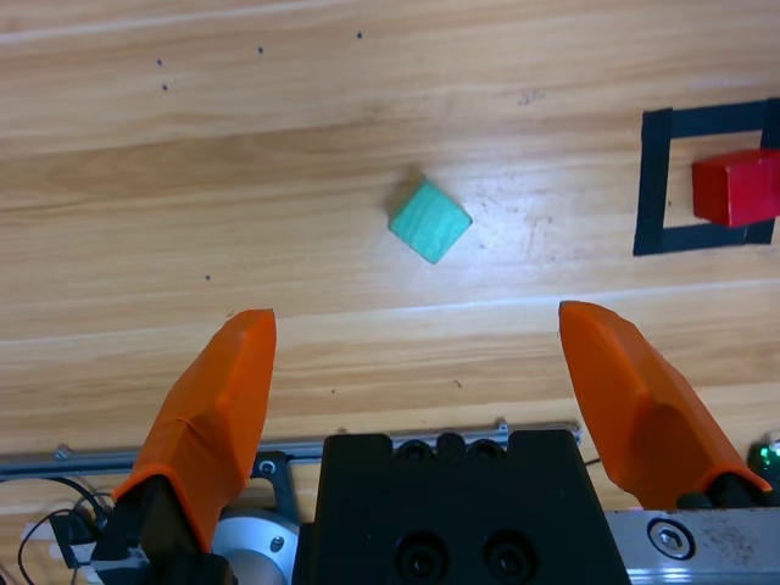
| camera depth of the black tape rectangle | 341 mm |
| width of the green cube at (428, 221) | 40 mm |
